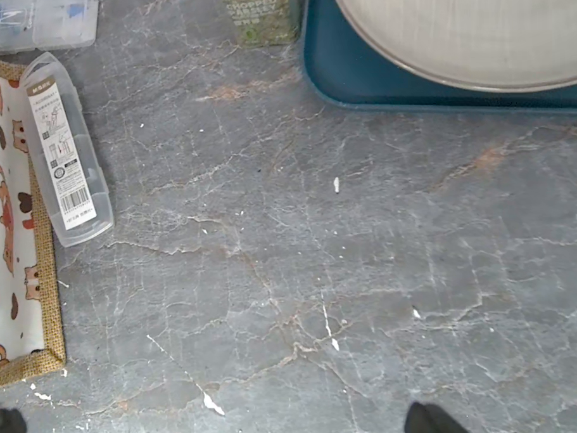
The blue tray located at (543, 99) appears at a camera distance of 0.26 meters.
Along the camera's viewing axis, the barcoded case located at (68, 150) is 0.28 meters out.
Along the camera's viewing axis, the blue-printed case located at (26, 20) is 0.30 meters out.
